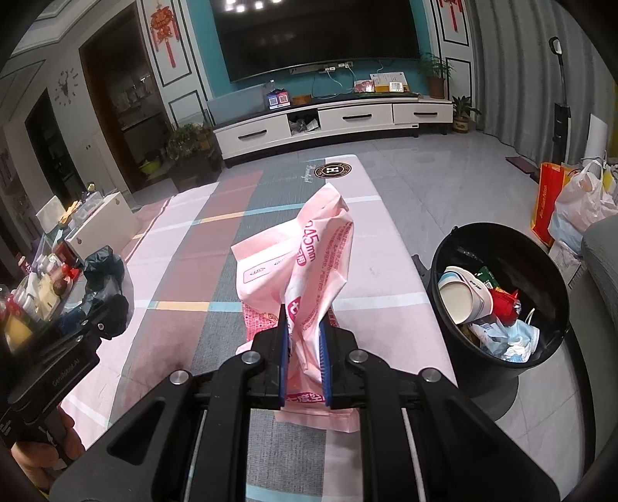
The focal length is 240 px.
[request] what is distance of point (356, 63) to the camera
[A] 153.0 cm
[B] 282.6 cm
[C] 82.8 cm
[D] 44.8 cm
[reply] [A] 153.0 cm
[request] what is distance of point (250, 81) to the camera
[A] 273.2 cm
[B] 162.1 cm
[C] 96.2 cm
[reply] [B] 162.1 cm
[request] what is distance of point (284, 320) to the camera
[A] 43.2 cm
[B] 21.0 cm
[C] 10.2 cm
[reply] [C] 10.2 cm
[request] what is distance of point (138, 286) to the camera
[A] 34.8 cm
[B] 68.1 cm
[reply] [A] 34.8 cm
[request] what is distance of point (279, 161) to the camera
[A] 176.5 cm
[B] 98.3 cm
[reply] [A] 176.5 cm
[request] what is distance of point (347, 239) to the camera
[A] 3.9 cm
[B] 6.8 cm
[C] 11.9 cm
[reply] [C] 11.9 cm
